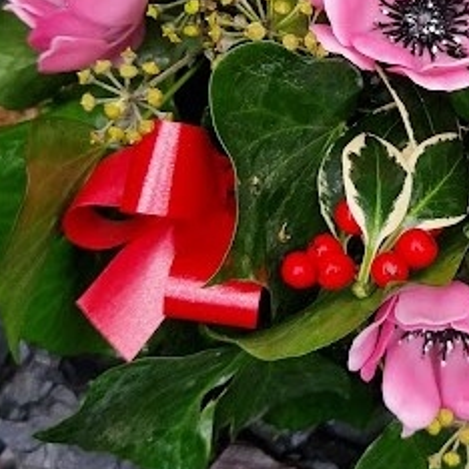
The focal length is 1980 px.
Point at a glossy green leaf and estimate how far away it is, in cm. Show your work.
Pixel: (277, 147)
Edges: (275, 309), (283, 49)
Apparent size = √((283 − 275)² + (309 − 49)²) = 260 px
Real size ≈ 8.3 cm
Depth = focal length × real size / apparent size = 1980 × 8.3 / 260 = 63.2 cm
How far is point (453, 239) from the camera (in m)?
0.656
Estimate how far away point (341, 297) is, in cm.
64.5
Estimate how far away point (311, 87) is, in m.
0.629
